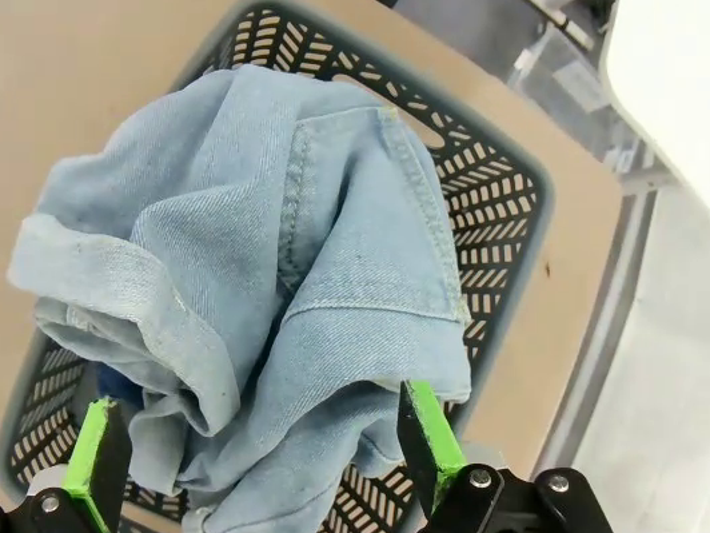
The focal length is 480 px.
### Estimate how far from the lens the point at (267, 79) is. No need to be exact.
Roughly 186 millimetres from the viewpoint.

### Which is closer to the camera if you compare the pale denim at pixel (263, 257) and the point at (566, 492)?
The point at (566, 492) is closer.

### Which is the more faraway one, the point at (526, 70) or the point at (231, 238)?
The point at (526, 70), it's more distant.

